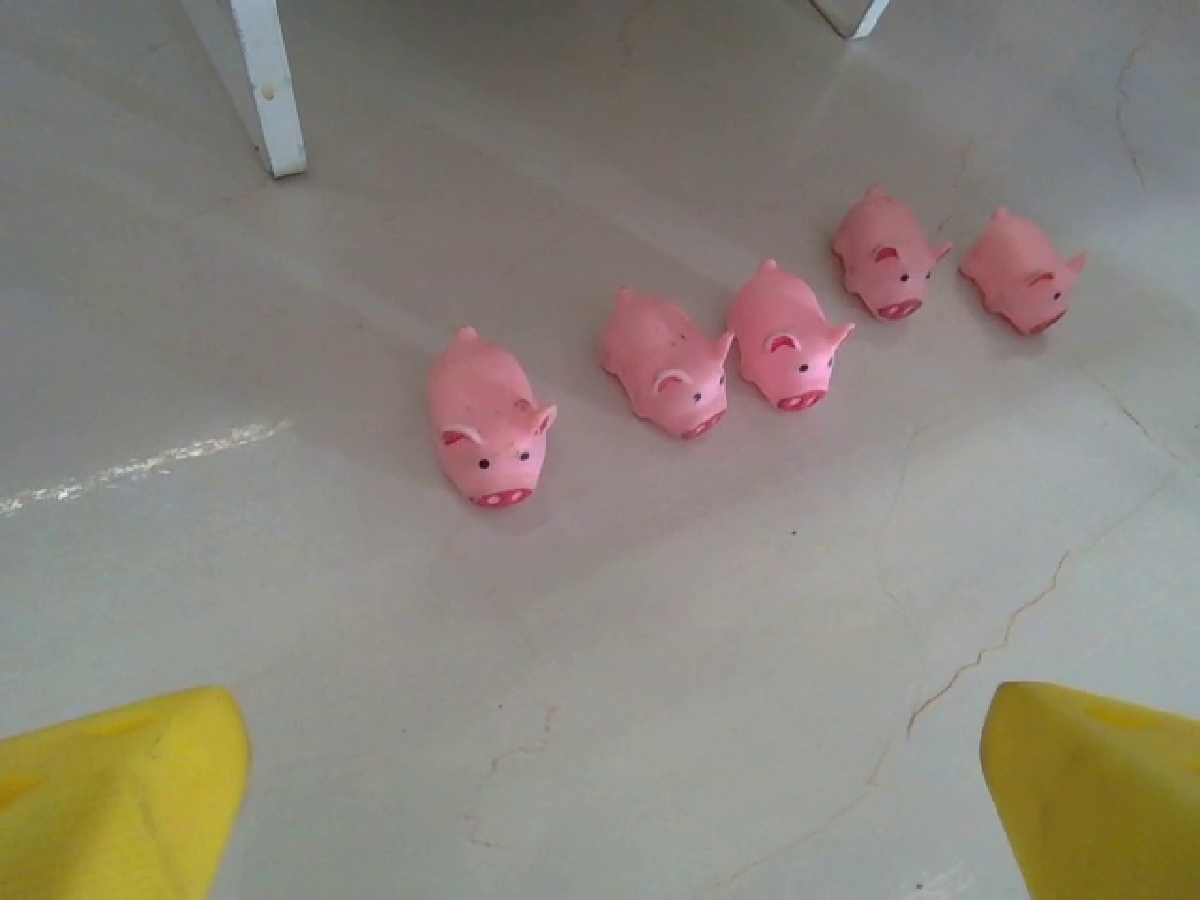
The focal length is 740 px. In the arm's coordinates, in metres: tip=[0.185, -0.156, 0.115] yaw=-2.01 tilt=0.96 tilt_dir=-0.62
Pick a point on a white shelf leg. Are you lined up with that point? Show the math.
White shelf leg: at (239, 32)
Going straight down, the gripper lands at: (509, 779)
Error right in the image ≈ -0.091 m
Error up in the image ≈ 0.183 m
Image right, in the arm's axes = (cos(yaw), sin(yaw)) = (cos(-2.01), sin(-2.01)) = (-0.425, -0.905)
Image up, in the arm's axes = (-sin(yaw), cos(yaw)) = (0.905, -0.425)
Move = error right × image right + error up × image up = -0.091 × (-0.425, -0.905) + 0.183 × (0.905, -0.425) = (0.204, 0.005) m
Goal = tip + move = (0.185, -0.156) + (0.204, 0.005) = (0.389, -0.151) m
Distance to move = √(0.204² + 0.005²) = 0.204 m
Lined up (within 0.02 m)? 0.204 ≥ 0.02, so no
